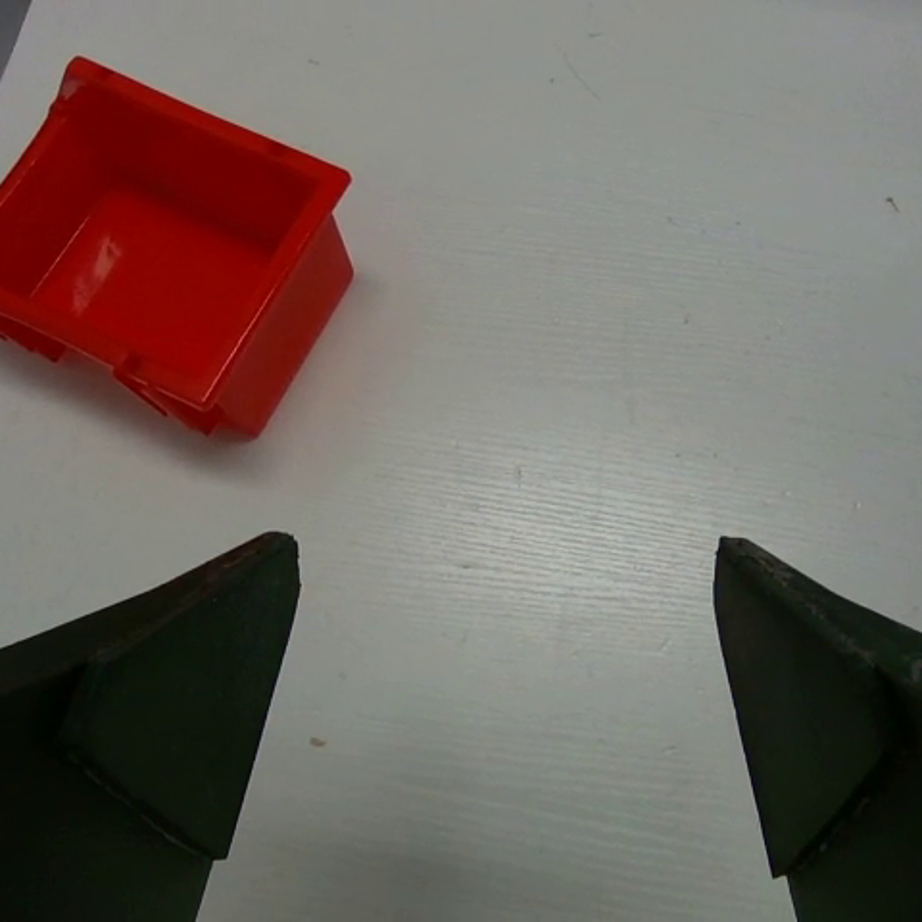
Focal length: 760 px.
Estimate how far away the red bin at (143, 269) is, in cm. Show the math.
Physical size: about 16.3 cm
Edge pixels: (9, 175), (324, 326)
Size in pixels = sqrt((324 - 9)^2 + (326 - 175)^2) = 349 px
Distance = focal length * physical size / size in pixels = 760 * 16.3 / 349 = 35.5 cm
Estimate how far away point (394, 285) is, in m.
0.394
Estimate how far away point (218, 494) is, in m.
0.362
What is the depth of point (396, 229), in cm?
40.3
